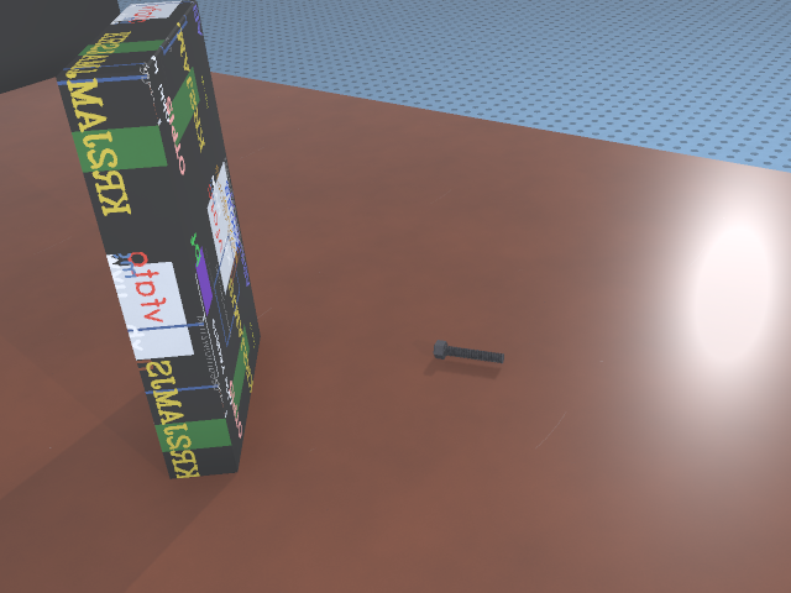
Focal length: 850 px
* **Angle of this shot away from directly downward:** 59°
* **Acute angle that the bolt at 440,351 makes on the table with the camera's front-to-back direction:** 67°
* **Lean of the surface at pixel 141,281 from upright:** 0°
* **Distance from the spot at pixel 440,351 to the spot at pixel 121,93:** 0.232 metres
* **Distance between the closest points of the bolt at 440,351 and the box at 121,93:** 0.102 metres
